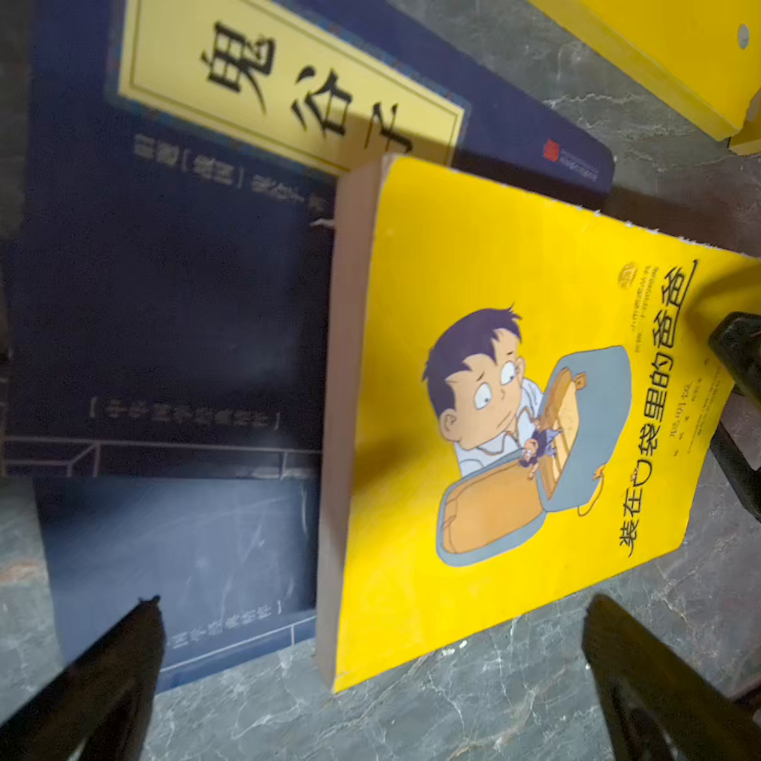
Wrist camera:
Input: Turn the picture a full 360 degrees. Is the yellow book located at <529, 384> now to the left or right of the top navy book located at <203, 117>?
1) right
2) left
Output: 1
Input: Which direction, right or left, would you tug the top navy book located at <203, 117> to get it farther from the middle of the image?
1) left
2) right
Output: 1
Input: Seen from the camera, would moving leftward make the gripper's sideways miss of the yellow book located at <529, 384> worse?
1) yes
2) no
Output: 1
